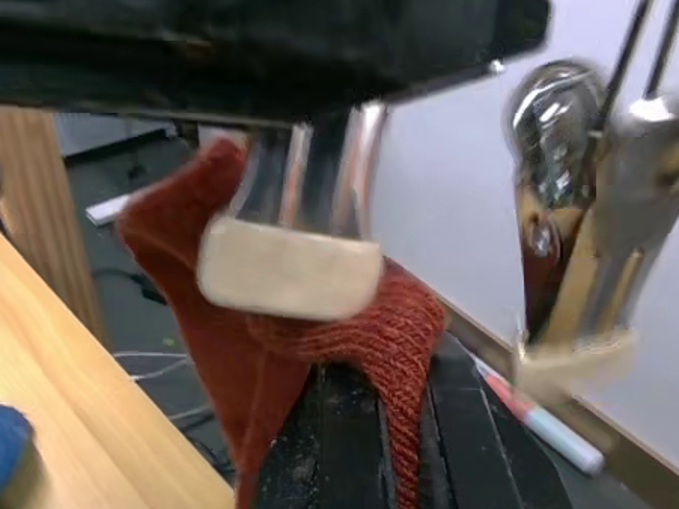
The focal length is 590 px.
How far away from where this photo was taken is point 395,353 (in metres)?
0.071

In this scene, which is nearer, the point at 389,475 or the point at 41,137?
the point at 389,475

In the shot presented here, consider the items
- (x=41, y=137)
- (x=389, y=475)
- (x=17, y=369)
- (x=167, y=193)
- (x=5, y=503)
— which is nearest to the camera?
(x=389, y=475)

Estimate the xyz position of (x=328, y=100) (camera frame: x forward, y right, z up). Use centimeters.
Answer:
(6.6, -0.1, 1.7)

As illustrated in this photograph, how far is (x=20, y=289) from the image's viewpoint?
0.375 metres

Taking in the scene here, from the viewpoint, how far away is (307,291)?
7.3 cm

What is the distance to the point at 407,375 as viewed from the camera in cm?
7.0

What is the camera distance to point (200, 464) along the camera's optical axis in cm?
27.6

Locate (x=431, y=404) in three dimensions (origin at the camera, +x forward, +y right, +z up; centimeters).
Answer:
(6.8, 1.1, -1.8)

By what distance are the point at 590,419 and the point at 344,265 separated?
1.041 metres

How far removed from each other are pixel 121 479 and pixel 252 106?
0.255 meters

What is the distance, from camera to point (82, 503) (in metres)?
0.259

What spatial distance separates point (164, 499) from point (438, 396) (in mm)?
234

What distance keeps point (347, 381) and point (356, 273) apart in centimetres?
1.4

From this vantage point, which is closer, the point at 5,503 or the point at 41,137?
the point at 5,503

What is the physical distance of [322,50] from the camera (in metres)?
0.062

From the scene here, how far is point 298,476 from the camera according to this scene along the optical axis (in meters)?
0.063

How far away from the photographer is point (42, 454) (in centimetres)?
27.8

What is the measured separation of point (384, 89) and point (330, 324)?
0.029 meters

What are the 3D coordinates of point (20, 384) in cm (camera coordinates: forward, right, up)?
(31.2, -17.4, -7.1)

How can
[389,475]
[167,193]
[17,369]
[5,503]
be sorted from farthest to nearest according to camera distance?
[17,369]
[5,503]
[167,193]
[389,475]

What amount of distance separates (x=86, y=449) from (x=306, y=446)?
0.848 feet

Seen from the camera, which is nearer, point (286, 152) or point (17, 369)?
point (286, 152)
